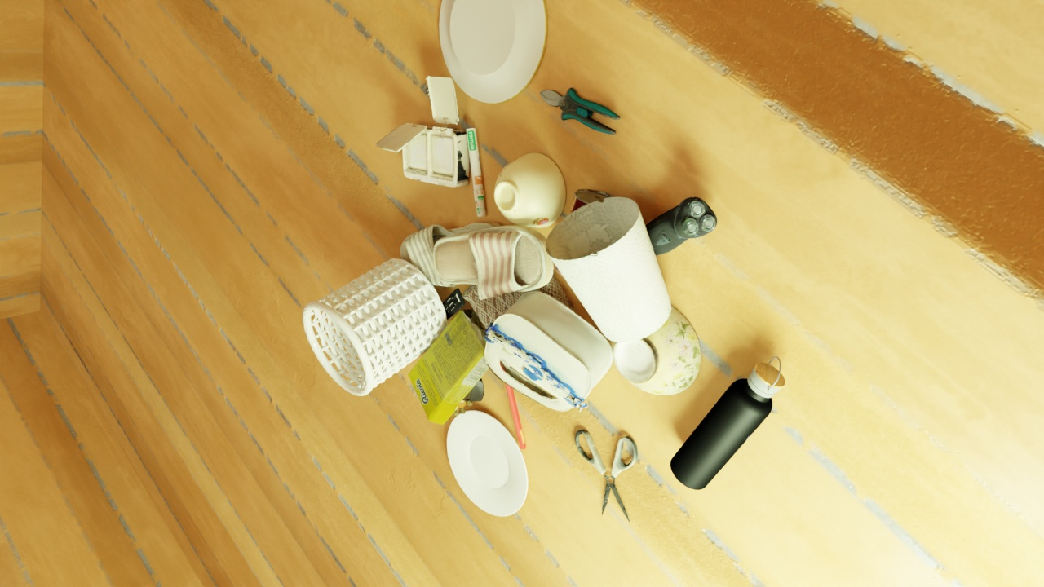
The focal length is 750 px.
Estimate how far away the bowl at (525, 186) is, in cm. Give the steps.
Endpoints: (531, 152), (531, 228)
Actual span: about 11.6 cm
Apparent span = 228 - 152 = 76 px
Distance from the camera = focal length * actual span / apparent span = 750 * 11.6 / 76 = 114.5 cm
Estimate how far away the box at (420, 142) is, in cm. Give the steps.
Endpoints: (429, 76), (429, 183)
Actual span: about 18.1 cm
Apparent span = 183 - 76 = 107 px
Distance from the camera = focal length * actual span / apparent span = 750 * 18.1 / 107 = 126.9 cm
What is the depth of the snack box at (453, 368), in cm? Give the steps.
Endpoints: (482, 330), (423, 408)
Actual span: about 17.4 cm
Apparent span = sqrt((482 - 423)^2 + (408 - 330)^2) = 98 px
Distance from the camera = focal length * actual span / apparent span = 750 * 17.4 / 98 = 133.2 cm
